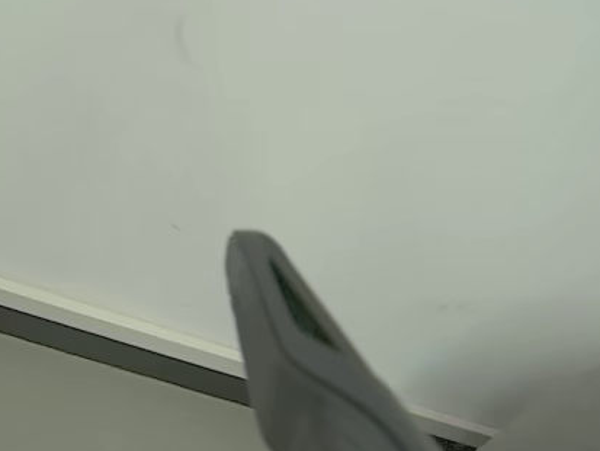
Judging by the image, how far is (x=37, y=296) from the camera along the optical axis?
0.689 meters

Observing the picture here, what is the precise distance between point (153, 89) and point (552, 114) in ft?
1.096

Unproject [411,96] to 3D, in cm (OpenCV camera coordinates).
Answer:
(8.8, -10.8, 64.2)

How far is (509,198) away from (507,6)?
186 millimetres

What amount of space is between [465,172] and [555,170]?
7.8 centimetres

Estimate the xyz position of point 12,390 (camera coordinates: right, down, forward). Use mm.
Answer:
(-280, 169, 673)

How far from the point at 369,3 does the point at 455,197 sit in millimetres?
211

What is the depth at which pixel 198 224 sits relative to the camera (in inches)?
26.83

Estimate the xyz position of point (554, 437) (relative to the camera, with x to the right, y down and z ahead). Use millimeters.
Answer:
(209, 181, 709)

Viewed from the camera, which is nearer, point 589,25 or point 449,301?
point 589,25

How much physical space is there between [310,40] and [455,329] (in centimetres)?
37.0

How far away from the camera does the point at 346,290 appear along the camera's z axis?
0.762 meters

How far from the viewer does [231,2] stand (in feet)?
1.835

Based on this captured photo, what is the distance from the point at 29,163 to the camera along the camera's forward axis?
1.981 feet

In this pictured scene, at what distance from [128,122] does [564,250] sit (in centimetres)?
43.4

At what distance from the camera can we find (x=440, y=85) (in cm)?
64.1

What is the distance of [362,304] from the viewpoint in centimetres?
77.7

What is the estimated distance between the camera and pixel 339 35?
1.955 feet

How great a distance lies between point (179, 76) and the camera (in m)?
0.587
